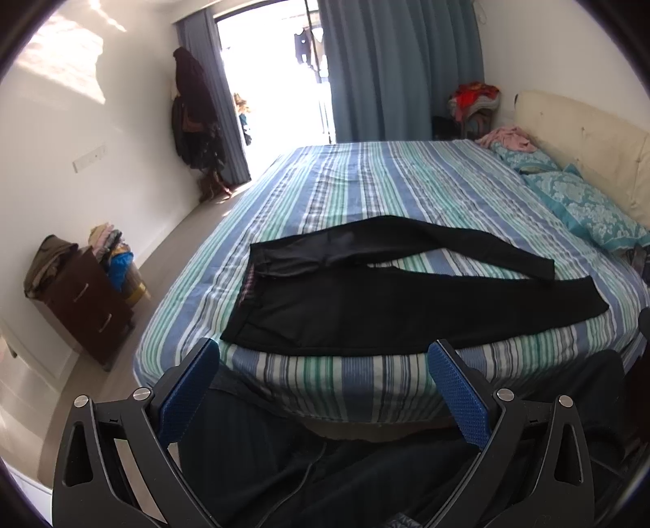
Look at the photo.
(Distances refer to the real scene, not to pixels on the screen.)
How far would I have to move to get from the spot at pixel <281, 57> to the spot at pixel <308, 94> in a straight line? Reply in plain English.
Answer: Estimated: 0.68 m.
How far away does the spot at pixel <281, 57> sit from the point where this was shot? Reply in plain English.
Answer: Estimated at 2.36 m.
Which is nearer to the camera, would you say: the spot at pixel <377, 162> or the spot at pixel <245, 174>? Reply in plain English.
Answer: The spot at pixel <377, 162> is closer to the camera.
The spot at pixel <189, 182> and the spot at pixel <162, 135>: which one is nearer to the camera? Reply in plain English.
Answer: The spot at pixel <162, 135> is the nearer one.
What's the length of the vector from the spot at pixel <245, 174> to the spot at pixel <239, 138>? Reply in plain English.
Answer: 0.41 m or so.
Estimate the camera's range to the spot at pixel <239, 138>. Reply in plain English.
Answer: 2.34 m or so.
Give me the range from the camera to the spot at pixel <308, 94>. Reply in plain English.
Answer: 2.64 m from the camera.
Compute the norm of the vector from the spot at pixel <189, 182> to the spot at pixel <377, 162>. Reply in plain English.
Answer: ~1.96 m
